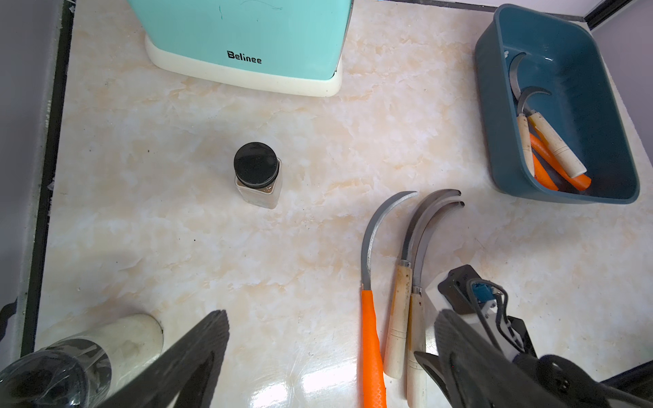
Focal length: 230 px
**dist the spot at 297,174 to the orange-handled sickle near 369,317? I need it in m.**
0.206 m

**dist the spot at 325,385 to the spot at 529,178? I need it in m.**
0.389 m

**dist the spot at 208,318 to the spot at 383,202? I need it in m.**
0.295 m

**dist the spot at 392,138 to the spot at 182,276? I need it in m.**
0.354 m

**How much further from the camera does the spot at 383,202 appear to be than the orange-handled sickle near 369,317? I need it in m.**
0.054 m

